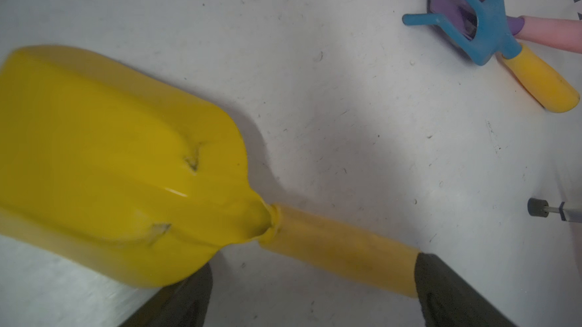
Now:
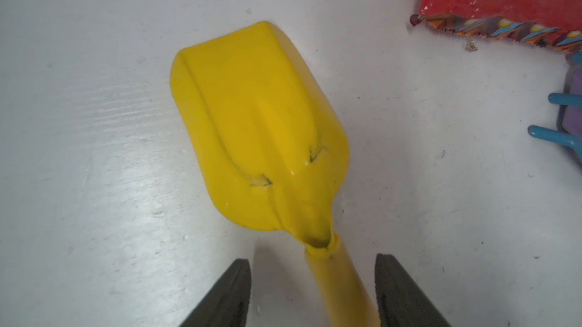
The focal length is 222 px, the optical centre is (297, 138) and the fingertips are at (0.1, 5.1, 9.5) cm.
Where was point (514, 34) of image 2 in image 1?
out of view
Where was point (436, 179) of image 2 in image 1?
[320, 82]
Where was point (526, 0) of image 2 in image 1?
out of view
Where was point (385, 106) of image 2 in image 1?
[241, 12]
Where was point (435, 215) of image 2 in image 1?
[326, 120]
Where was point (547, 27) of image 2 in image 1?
out of view
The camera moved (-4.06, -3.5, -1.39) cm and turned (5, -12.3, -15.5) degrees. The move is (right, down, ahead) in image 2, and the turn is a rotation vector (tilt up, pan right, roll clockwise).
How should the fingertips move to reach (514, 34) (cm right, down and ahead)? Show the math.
Same point in image 1: out of view, so can't triangulate
Estimated depth: about 15.3 cm
Right of the camera: about 14.9 cm
Down from the camera: about -6.8 cm
Offset = (right, down, depth) - fingertips = (14.9, -6.8, 15.3) - (0.1, 5.1, 9.5) = (14.8, -11.9, 5.8) cm
Between the fingers? no
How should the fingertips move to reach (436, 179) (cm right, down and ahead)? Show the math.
Same point in image 1: (320, 82)
Lens distortion: small, but non-square pixels can throw off triangulation
Estimated depth: about 14.0 cm
Right of the camera: about 8.7 cm
Down from the camera: about 2.3 cm
Offset = (right, down, depth) - fingertips = (8.7, 2.3, 14.0) - (0.1, 5.1, 9.5) = (8.6, -2.8, 4.5) cm
Between the fingers? no
